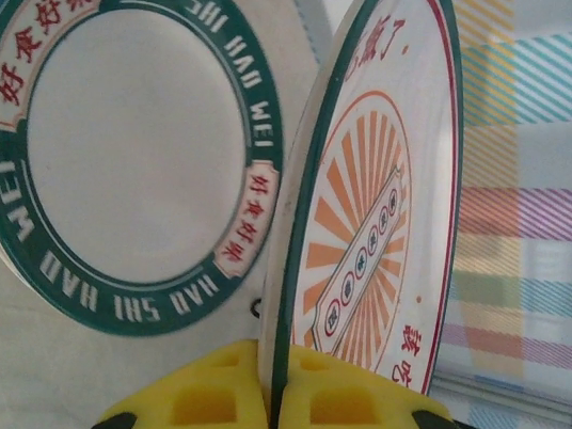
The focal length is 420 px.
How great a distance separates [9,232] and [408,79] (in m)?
0.163

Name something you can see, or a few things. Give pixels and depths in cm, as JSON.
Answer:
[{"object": "orange-patterned plate", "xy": [371, 218], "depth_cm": 15.9}, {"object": "green-rimmed plate", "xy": [126, 143], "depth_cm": 21.5}]

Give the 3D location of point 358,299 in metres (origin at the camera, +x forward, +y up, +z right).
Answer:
(0.158, -0.032, 0.027)

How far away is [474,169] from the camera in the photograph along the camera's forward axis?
0.465 m

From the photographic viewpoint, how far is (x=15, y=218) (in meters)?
0.159

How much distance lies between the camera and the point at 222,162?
0.279 metres

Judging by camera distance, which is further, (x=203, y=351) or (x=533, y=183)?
(x=533, y=183)

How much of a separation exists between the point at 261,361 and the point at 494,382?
0.965 m

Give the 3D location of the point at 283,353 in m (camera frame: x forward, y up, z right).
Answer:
(0.072, -0.024, 0.000)

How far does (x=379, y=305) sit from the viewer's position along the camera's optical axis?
18.3 cm

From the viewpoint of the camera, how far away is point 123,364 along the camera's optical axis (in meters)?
0.241

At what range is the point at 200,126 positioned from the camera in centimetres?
26.0

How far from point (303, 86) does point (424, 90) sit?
225 millimetres

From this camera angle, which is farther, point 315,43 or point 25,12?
point 315,43

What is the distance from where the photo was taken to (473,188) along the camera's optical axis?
19.17 inches

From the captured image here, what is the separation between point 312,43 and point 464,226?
0.304 m

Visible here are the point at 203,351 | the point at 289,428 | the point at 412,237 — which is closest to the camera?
the point at 289,428

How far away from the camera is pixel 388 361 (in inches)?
7.86
